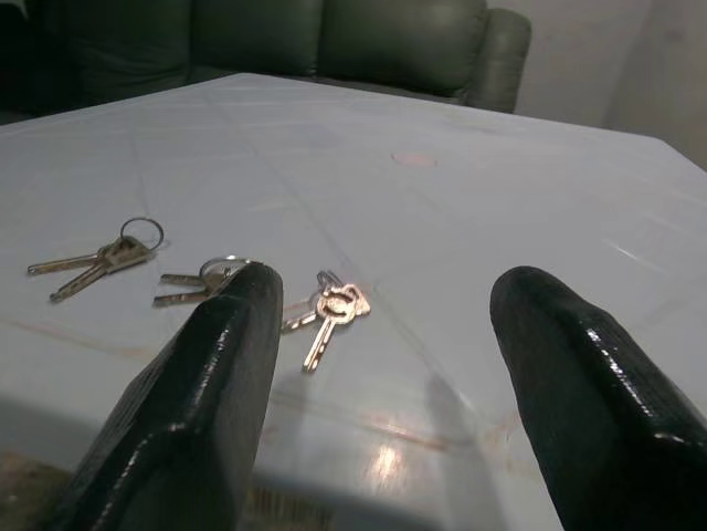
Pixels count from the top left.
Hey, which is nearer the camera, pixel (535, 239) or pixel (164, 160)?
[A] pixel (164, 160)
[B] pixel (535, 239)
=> [B]
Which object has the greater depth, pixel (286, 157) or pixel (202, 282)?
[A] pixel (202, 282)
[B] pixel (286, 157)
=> [B]
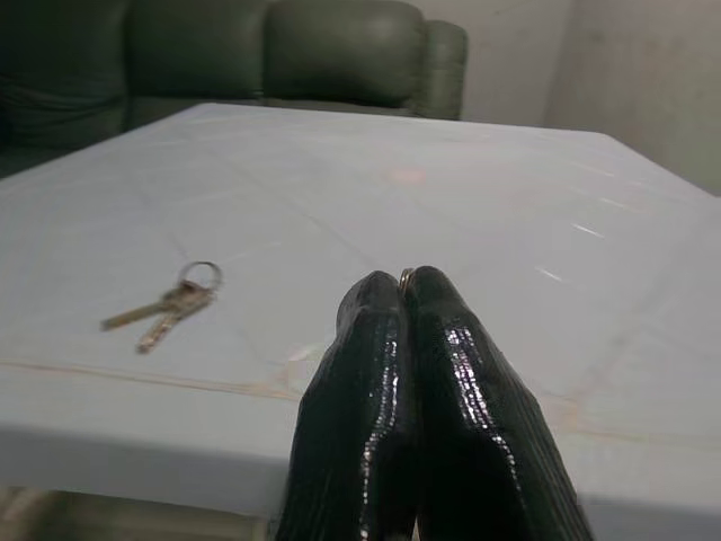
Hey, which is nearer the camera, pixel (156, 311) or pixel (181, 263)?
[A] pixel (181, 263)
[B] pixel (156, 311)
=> [B]
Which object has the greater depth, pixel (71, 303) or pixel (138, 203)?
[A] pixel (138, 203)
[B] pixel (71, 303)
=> [A]
